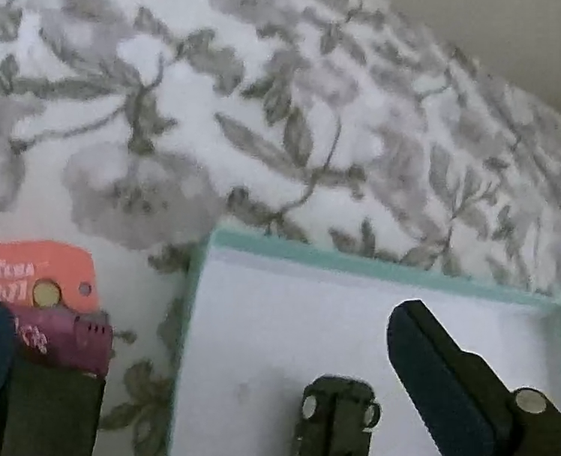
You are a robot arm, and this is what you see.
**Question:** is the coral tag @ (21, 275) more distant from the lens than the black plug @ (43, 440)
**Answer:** Yes

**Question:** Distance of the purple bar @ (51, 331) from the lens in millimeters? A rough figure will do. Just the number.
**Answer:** 146

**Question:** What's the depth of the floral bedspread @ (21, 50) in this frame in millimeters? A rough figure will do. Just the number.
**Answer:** 207

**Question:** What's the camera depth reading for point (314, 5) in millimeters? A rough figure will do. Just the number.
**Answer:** 346

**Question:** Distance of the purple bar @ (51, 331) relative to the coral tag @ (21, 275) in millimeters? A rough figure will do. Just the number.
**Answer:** 27

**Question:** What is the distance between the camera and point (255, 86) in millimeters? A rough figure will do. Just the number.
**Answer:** 263

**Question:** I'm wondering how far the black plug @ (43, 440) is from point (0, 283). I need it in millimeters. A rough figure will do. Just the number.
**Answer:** 62

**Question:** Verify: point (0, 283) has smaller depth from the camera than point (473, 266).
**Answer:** Yes

